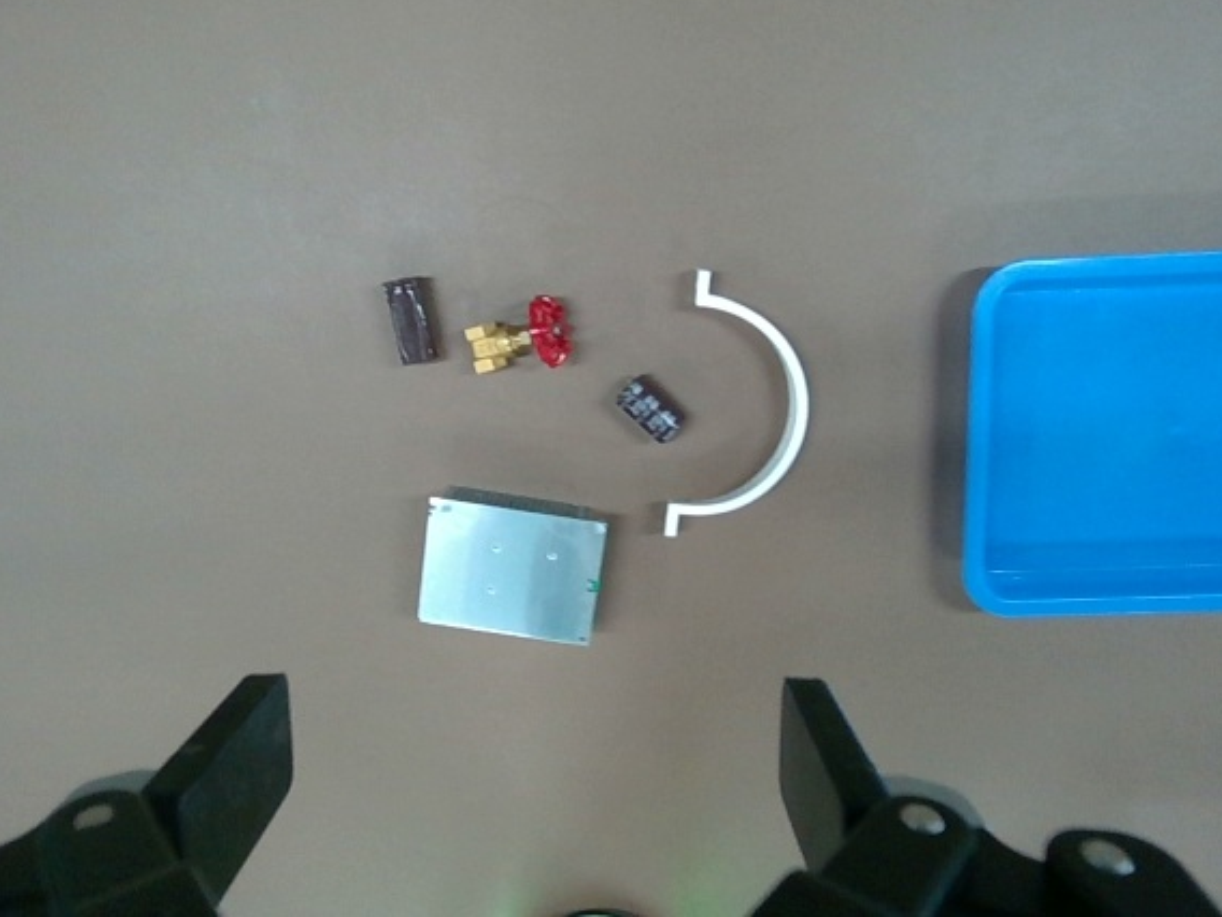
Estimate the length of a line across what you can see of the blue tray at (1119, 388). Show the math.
Actual size ≈ 26.1 cm
Opposite edges: (1116, 257), (1116, 612)
Size in pixels = 612 - 257 = 355 px
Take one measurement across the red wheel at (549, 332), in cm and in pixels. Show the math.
Actual size ≈ 5.2 cm
Opposite edges: (544, 295), (555, 367)
Size in pixels = sqrt((555 - 544)^2 + (367 - 295)^2) = 73 px
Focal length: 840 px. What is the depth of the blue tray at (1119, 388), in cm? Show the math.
Depth = focal length * actual size / size in pixels = 840 * 26.1 / 355 = 61.8 cm
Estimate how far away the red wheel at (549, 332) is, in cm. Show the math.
Depth = focal length * actual size / size in pixels = 840 * 5.2 / 73 = 59.8 cm
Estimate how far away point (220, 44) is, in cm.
59.6
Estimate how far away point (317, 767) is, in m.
0.69
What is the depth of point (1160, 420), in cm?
62.1
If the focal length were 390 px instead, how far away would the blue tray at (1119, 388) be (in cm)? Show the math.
Depth = focal length * actual size / size in pixels = 390 * 26.1 / 355 = 28.7 cm
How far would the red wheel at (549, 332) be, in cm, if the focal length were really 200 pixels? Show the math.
Depth = focal length * actual size / size in pixels = 200 * 5.2 / 73 = 14.2 cm
